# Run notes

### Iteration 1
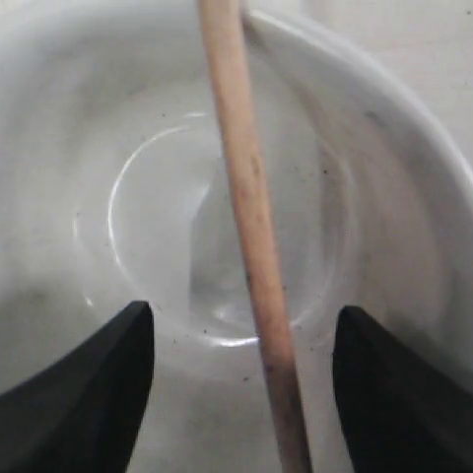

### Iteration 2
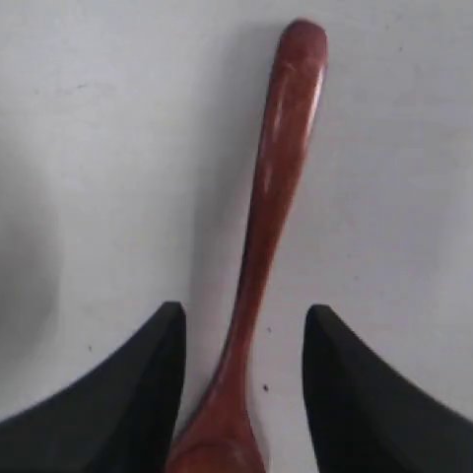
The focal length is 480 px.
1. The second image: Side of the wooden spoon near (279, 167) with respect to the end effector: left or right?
right
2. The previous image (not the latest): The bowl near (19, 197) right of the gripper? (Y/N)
N
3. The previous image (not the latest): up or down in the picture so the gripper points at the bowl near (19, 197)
up
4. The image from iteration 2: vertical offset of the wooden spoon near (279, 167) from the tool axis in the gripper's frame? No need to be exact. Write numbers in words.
up four centimetres
